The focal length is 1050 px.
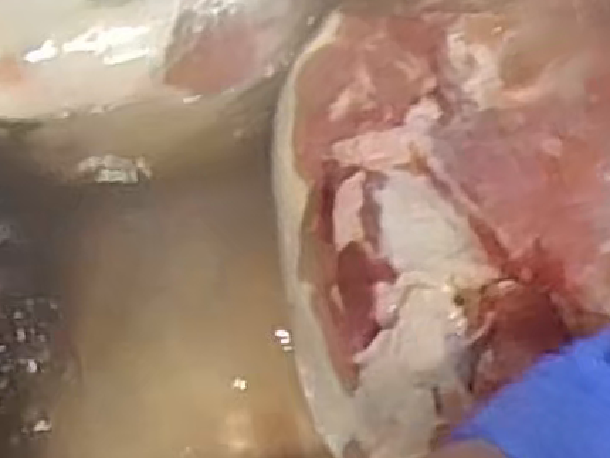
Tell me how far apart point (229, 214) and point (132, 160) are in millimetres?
84

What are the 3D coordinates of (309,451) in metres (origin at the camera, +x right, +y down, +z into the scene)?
(0.004, 0.153, 0.721)

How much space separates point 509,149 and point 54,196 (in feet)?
1.00

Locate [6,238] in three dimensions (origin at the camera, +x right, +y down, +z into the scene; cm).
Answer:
(-19.8, 0.6, 69.9)

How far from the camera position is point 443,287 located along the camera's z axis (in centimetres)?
60.1

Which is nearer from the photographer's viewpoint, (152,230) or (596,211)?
(596,211)

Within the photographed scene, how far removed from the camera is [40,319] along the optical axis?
27.60 inches

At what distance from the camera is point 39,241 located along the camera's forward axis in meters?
0.71

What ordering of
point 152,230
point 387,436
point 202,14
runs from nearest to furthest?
1. point 387,436
2. point 202,14
3. point 152,230

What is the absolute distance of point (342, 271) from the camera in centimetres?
61.8

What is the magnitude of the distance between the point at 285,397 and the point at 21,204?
0.730 feet

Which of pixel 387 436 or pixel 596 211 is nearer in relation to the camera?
pixel 387 436

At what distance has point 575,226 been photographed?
2.119 feet

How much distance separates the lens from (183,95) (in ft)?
2.22

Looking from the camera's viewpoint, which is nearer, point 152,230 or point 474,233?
point 474,233

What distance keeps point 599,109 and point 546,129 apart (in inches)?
1.55

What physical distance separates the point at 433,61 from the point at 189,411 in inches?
11.42

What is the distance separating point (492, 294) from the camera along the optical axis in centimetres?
60.9

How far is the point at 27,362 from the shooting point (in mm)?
685

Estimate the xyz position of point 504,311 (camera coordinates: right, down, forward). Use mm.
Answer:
(116, 48, 607)

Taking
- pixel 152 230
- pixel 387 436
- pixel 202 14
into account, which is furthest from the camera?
pixel 152 230

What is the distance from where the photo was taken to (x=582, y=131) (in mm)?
670

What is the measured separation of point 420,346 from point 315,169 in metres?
0.13
